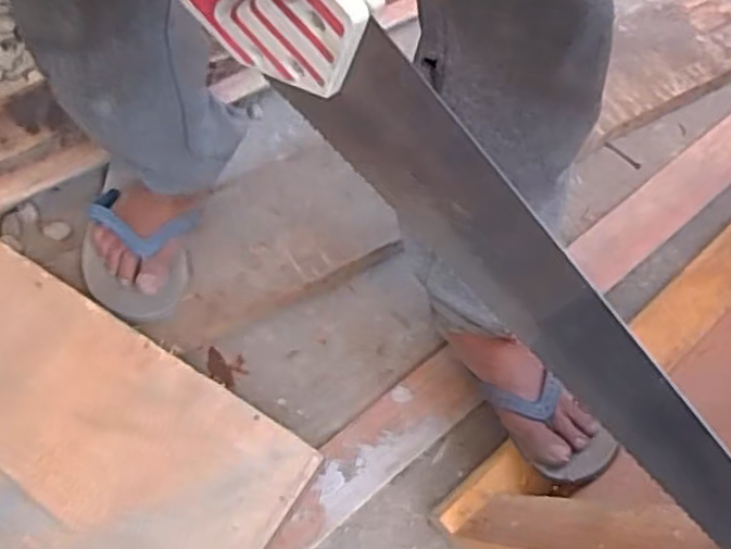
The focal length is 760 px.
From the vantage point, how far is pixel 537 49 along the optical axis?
0.49m

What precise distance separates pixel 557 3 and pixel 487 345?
38.6 centimetres

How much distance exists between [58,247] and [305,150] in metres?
0.32

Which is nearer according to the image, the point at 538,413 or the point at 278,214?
the point at 538,413

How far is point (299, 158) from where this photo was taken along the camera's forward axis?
98.3 centimetres

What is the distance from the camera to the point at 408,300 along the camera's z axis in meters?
0.86

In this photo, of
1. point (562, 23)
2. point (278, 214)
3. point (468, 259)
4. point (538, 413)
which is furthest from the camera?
point (278, 214)

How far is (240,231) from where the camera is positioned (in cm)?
87.6

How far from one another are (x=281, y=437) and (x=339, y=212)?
29.1cm

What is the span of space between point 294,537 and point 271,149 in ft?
1.65

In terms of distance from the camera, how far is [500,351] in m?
0.74

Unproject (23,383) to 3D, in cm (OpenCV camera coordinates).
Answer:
(-30.5, 9.8, 70.8)

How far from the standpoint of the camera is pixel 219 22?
383 mm

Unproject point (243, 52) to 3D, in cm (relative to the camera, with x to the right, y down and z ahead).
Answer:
(-5.9, -10.9, 38.3)

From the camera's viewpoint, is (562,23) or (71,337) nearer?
(562,23)

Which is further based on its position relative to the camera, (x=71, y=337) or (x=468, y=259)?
(x=71, y=337)

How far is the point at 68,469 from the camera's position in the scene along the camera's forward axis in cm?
68.2

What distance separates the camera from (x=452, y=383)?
2.642 ft

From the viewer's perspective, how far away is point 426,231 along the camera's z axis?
373mm

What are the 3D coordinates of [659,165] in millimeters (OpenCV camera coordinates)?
(393, -144, 988)

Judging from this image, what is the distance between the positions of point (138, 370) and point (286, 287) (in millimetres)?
190

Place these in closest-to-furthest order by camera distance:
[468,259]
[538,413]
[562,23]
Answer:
[468,259], [562,23], [538,413]

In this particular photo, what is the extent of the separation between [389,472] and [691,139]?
2.051 feet
